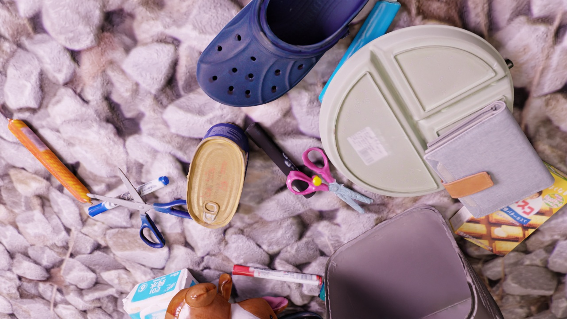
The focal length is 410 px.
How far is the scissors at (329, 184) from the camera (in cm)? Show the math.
Opposite edges: (304, 151), (370, 203)
Real size across the line of sight ≈ 11.5 cm
Size in the image = √((370 - 304)² + (203 - 151)²) = 84 px
Distance = focal length · real size / size in the image = 410 · 11.5 / 84 = 56.1 cm
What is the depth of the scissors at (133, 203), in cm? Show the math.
Opposite edges: (89, 193), (156, 248)
Real size across the line of sight ≈ 12.9 cm
Size in the image = √((156 - 89)² + (248 - 193)²) = 87 px
Distance = focal length · real size / size in the image = 410 · 12.9 / 87 = 60.8 cm
